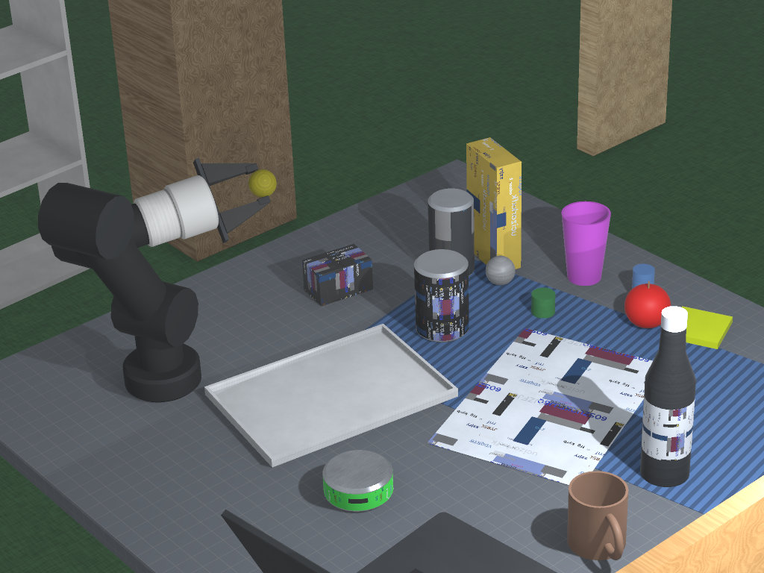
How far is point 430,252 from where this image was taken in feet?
7.89

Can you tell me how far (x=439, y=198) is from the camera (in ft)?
8.24

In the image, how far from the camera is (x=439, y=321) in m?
2.39

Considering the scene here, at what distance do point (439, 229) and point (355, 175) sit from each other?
6.263ft

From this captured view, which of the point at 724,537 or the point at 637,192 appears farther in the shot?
the point at 637,192

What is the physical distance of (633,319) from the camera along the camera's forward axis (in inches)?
94.73

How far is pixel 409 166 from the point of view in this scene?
443.4 centimetres

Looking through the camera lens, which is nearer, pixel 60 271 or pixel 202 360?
pixel 202 360

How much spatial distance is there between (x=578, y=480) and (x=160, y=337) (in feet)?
1.93

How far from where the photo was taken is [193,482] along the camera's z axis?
2.17 m

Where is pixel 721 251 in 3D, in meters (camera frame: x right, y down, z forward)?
(0.780, -0.081, 4.021)

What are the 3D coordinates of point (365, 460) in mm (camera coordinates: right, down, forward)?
(-20, 212, 2134)

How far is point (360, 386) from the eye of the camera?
232.4 centimetres

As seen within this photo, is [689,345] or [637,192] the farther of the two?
[637,192]

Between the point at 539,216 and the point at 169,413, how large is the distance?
28.30 inches

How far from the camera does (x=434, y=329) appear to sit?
2400 mm

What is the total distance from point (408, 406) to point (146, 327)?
0.35 meters

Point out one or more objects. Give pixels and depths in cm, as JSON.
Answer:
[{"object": "can", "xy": [442, 295], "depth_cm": 237.0}]
